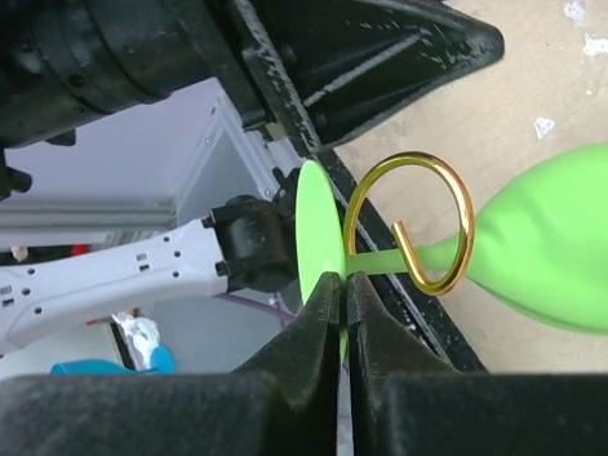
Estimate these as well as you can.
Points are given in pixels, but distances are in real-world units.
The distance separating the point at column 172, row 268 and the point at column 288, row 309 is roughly 21.4 centimeters.
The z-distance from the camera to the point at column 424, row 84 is 18.8 centimeters.
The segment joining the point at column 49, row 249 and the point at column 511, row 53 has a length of 115.5 centimeters.
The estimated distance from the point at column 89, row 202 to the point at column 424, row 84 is 69.2 centimeters.
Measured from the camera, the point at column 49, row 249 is 124.6 centimeters away.
